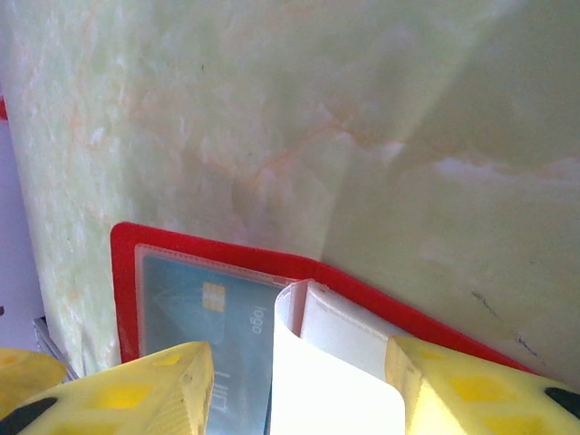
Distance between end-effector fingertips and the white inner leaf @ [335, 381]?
1.7 centimetres
